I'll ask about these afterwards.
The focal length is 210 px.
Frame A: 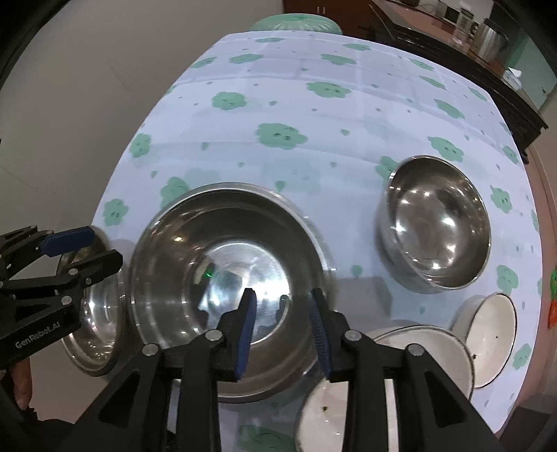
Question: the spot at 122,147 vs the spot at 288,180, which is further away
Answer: the spot at 122,147

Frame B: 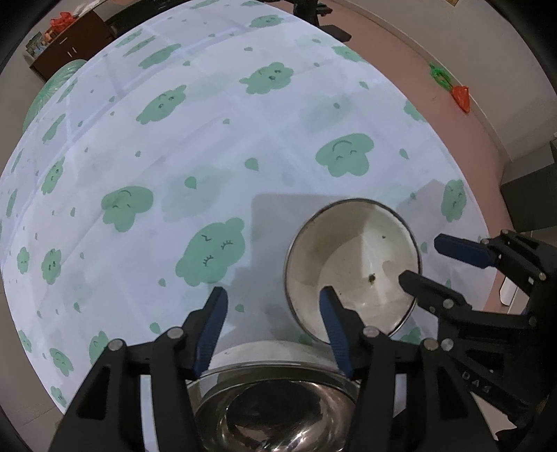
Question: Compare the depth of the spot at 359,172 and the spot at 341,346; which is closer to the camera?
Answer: the spot at 341,346

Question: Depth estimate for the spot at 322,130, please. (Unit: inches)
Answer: 7.5 in

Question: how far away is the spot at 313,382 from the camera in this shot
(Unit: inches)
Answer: 4.3 in

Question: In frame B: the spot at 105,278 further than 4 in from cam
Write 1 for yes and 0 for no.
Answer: 1

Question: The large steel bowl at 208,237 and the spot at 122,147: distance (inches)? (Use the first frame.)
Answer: 23.0 in

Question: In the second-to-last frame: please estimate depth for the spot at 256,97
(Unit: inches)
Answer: 10.9 in

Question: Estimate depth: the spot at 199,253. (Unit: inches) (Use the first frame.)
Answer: 8.2 in

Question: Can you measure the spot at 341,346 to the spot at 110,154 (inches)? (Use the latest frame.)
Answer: 11.0 in

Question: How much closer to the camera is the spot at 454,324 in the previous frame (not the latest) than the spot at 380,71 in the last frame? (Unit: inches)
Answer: 1.5 in

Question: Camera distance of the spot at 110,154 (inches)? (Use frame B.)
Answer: 7.1 in

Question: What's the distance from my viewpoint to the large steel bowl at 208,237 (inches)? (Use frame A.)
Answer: 8.0 in

